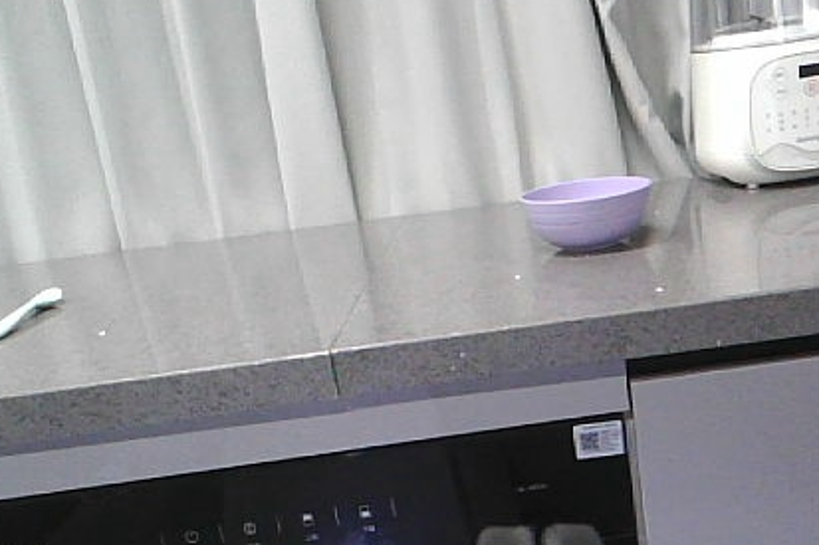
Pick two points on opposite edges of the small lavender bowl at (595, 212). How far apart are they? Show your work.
Actual size: about 11.2 cm
Edges: (532, 223), (645, 205)
Apparent size = sqrt((645 - 532)^2 + (223 - 205)^2) = 114 px
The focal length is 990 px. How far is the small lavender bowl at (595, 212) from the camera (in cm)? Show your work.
Distance from the camera = focal length * actual size / apparent size = 990 * 11.2 / 114 = 97.3 cm
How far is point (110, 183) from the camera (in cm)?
134.7
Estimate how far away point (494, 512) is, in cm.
83.0
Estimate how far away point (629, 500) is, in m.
0.834
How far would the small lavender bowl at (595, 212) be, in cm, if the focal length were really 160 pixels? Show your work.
Distance from the camera = focal length * actual size / apparent size = 160 * 11.2 / 114 = 15.7 cm
